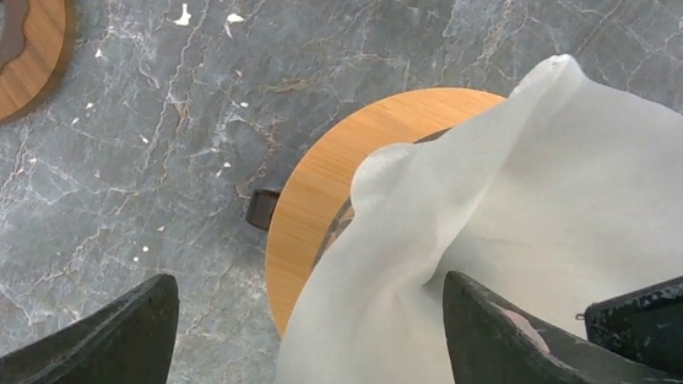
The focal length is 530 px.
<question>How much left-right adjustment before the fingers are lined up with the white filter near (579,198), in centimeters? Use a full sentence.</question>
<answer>The lateral shift required before the jaws line up with the white filter near (579,198) is 6.4 centimetres right.</answer>
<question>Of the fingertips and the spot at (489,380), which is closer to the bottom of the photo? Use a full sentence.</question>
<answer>The spot at (489,380) is nearer the bottom of the photo than the fingertips.</answer>
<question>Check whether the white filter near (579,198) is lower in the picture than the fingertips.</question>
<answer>No.</answer>
